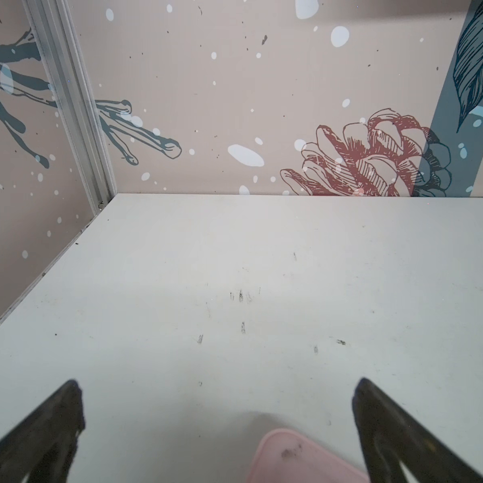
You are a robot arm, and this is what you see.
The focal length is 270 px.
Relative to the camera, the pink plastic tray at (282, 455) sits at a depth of 147 millimeters.
